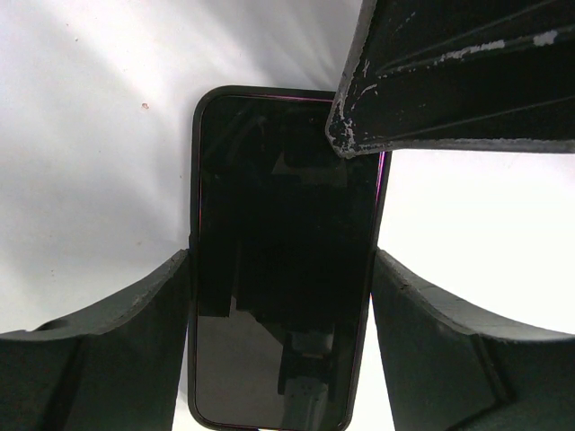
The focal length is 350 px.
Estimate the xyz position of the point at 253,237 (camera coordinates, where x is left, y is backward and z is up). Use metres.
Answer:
(0.014, -0.138, -0.009)

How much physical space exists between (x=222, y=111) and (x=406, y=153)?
0.253ft

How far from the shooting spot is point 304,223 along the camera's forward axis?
136mm

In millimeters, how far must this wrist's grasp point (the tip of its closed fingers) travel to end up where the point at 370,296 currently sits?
41

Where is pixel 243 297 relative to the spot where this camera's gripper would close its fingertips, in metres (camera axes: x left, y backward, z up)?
(0.017, 0.007, -0.016)

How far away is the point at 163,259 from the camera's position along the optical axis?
0.482 feet

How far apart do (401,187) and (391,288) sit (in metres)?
0.050

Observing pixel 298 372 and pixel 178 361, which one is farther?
pixel 298 372

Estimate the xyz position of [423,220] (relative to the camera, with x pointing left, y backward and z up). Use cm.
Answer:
(-5.9, -15.4, -0.2)

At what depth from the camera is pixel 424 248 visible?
15.7 centimetres

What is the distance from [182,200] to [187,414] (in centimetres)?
10.1

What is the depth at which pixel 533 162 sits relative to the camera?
0.154 meters

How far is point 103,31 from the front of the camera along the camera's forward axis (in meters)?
0.127

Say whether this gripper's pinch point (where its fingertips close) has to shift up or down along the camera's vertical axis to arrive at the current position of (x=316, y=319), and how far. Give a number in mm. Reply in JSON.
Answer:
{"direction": "down", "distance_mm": 26}

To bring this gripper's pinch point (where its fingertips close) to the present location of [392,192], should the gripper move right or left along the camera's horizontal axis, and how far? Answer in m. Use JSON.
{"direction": "right", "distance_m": 0.046}

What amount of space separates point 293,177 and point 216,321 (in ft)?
0.220

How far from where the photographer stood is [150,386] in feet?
0.308

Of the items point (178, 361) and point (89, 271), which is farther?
point (89, 271)

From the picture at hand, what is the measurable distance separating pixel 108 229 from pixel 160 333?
2.42 inches

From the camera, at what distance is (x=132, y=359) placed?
0.083m

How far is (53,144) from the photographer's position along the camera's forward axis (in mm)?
133

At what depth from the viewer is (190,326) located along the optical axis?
0.473ft

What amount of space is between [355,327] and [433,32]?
0.113 meters

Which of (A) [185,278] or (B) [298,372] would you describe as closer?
(A) [185,278]

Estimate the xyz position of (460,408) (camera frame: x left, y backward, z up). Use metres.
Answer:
(-0.036, -0.073, -0.041)
